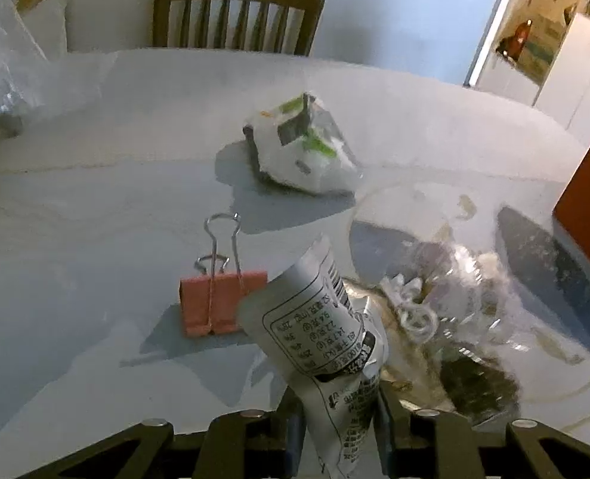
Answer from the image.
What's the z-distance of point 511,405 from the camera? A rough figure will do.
about 22 centimeters
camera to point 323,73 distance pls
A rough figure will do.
about 60 centimeters
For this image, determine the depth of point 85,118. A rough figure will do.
about 41 centimeters
